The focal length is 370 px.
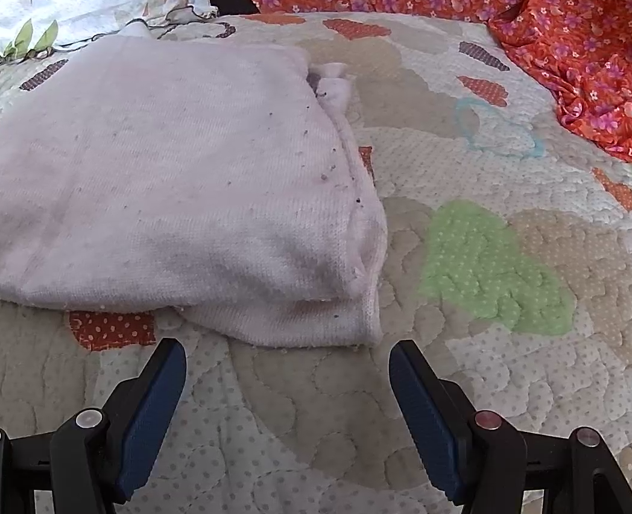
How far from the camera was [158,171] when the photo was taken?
15.3cm

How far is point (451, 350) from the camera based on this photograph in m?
0.138

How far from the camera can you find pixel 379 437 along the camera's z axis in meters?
0.115

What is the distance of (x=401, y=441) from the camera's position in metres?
0.114

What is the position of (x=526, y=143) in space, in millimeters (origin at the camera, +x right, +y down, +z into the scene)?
(182, -94, 269)

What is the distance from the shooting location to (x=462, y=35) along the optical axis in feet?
1.538

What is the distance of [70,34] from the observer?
1.172 feet

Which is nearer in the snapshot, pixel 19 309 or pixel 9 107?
pixel 19 309

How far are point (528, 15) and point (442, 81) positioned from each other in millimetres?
274

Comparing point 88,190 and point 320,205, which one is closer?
point 320,205

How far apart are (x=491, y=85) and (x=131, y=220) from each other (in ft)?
1.248

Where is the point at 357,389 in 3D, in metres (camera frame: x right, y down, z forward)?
(0.015, 0.047, 0.126)

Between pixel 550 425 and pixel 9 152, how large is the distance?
26.6cm

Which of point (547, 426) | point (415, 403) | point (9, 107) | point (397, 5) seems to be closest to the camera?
point (415, 403)

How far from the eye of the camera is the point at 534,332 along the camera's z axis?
5.71 inches

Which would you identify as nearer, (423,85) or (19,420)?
(19,420)

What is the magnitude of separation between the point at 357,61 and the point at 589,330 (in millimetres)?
311

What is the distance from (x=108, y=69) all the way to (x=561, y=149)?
358 mm

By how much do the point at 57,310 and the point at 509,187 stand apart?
0.886 feet

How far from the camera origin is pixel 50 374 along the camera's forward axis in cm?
11.1

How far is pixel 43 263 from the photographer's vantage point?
0.114 metres

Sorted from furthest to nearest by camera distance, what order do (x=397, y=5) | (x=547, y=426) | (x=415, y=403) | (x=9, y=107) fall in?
(x=397, y=5), (x=9, y=107), (x=547, y=426), (x=415, y=403)

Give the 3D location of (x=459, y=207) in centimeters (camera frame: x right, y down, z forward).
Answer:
(8.3, -2.8, 20.2)
